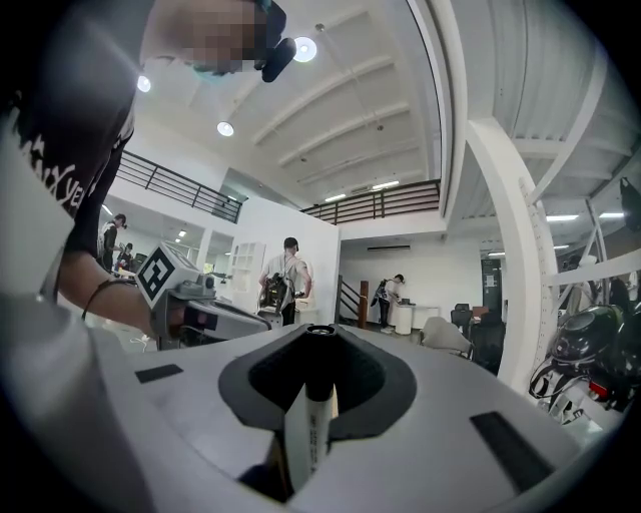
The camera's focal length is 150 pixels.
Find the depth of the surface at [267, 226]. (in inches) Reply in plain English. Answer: From the viewpoint of this photo, the surface at [267, 226] is 142.5 in away.
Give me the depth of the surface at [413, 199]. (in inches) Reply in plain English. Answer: The distance from the camera to the surface at [413, 199] is 127.4 in.
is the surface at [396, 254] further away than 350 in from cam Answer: No
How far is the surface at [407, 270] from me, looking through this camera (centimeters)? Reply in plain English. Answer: In camera coordinates, the surface at [407, 270] has a depth of 385.6 cm.
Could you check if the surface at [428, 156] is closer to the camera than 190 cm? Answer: No
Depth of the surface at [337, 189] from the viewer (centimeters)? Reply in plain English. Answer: The depth of the surface at [337, 189] is 747.8 cm.
